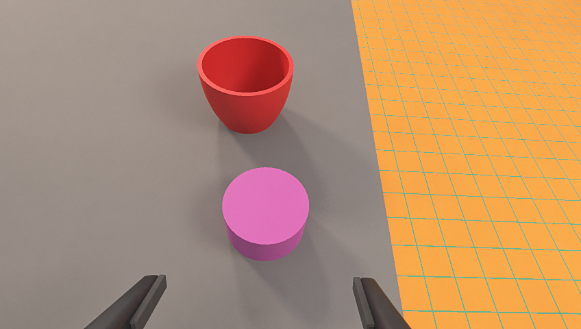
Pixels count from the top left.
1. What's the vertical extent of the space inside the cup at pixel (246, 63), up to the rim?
Around 3.6 centimetres
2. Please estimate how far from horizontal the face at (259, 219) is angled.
Around 0 deg
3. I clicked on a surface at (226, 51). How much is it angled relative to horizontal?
Around 87 deg
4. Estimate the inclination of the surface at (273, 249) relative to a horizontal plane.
Around 90 deg
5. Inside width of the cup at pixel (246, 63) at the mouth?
Around 5.0 centimetres
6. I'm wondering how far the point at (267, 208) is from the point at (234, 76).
Around 10.6 centimetres
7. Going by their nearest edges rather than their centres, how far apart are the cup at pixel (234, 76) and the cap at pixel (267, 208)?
Around 3.5 centimetres
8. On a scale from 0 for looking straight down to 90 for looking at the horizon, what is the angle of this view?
Around 36 deg
